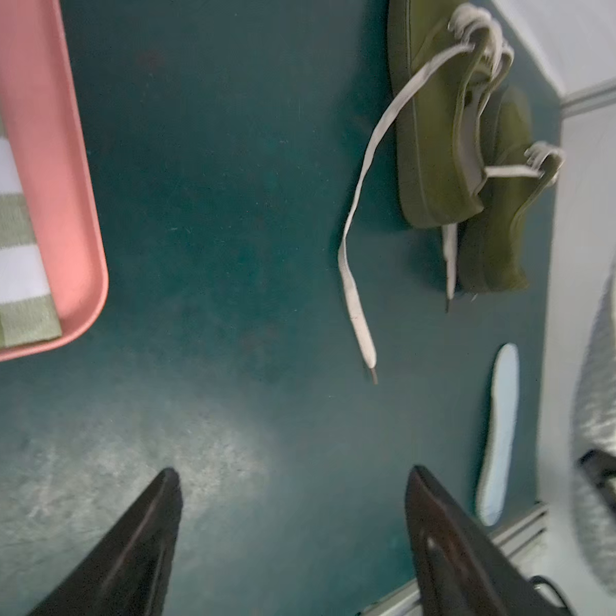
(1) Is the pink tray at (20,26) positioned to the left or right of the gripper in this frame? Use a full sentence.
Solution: To center on the pink tray, the arm must translate left.
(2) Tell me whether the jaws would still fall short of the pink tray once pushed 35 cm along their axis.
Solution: no
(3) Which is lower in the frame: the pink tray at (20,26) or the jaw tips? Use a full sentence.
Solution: In the frame, the jaw tips appear lower than the pink tray at (20,26).
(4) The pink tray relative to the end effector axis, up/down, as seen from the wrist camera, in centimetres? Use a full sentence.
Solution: Aligning the fingers with the pink tray, as seen in the wrist camera, takes a vertical move of 12.5 cm up.
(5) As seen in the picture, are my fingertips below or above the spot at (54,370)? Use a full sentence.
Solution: In the picture, the fingertips are below the spot at (54,370).
